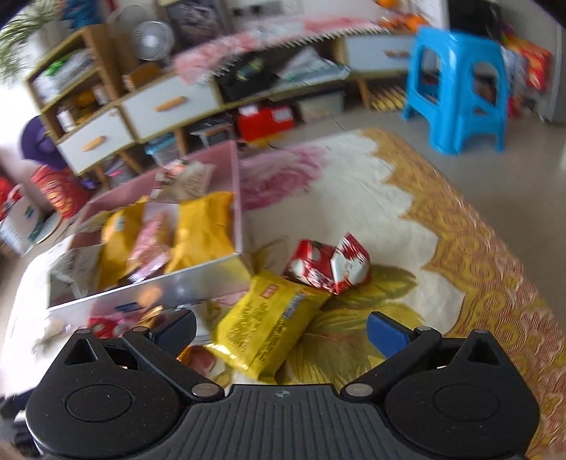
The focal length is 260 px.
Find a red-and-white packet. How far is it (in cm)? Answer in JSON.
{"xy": [321, 265], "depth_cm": 18.8}
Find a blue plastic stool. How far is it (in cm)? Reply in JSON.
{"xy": [455, 117], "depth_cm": 67.7}
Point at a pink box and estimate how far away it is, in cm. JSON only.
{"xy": [226, 275], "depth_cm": 20.2}
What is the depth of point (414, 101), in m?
0.844
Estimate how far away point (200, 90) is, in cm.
83.5
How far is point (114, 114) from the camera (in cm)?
79.1
